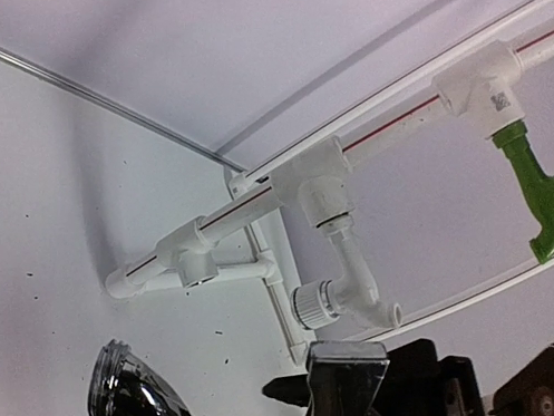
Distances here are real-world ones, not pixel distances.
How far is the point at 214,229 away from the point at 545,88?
0.81 m

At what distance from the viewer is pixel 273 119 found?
80.7cm

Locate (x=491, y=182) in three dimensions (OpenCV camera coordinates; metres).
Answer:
(0.453, -0.057, 0.718)

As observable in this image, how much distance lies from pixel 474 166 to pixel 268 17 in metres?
0.52

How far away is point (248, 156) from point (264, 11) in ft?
1.29

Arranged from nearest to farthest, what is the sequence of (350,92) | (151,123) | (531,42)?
1. (531,42)
2. (151,123)
3. (350,92)

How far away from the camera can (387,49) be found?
0.71m

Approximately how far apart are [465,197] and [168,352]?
0.65 metres

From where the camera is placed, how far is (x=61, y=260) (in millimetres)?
386

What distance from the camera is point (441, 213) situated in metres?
0.76

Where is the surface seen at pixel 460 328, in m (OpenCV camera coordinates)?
(0.373, 0.236, 0.678)

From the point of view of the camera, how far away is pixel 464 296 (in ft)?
1.81

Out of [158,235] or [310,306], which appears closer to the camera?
[310,306]

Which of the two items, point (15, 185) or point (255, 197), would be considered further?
point (15, 185)

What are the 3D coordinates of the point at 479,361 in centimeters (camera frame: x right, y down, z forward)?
(40.5, 29.5, 63.5)

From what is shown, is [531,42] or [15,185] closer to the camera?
[531,42]

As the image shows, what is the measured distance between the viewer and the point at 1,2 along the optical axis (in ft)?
1.26

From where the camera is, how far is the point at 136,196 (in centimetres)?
54.6

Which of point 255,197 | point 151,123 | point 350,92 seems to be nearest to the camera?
point 255,197

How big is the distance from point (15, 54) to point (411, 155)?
81.5 cm

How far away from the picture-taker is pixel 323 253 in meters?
0.88

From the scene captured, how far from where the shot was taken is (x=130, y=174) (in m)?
0.56

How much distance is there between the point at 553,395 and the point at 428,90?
0.691ft
